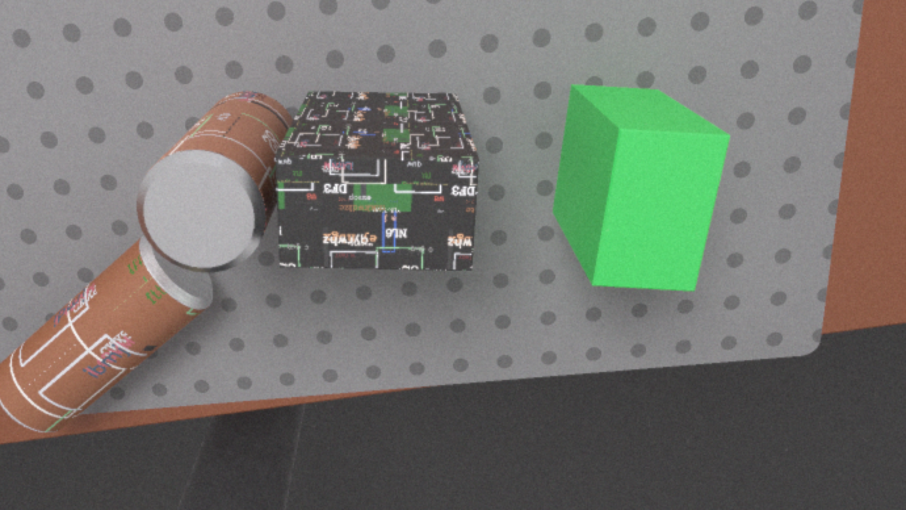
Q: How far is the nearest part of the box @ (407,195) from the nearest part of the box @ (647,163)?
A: 5.9 cm
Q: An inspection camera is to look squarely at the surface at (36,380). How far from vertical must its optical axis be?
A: 18 degrees
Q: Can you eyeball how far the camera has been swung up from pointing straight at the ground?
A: 22 degrees
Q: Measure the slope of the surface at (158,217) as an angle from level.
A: 0 degrees
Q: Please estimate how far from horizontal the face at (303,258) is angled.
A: 0 degrees
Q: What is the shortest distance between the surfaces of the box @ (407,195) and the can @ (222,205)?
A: 0.6 cm
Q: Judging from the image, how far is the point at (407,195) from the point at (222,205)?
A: 7.5 cm
